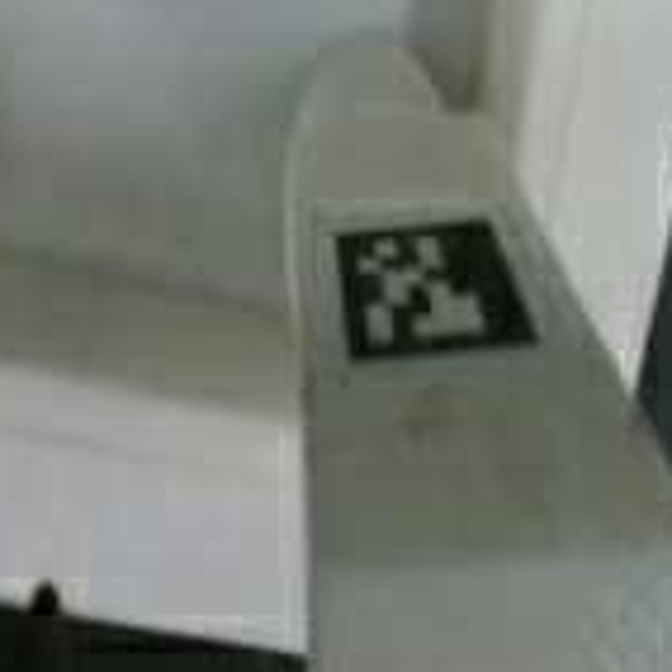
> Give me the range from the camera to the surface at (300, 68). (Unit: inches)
roughly 6in
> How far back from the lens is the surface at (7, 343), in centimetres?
roughly 13cm
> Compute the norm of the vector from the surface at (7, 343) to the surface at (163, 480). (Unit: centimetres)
roughly 3cm
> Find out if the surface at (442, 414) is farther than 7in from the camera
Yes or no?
no
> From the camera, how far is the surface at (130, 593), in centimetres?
roughly 13cm
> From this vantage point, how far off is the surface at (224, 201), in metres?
roughly 0.15m
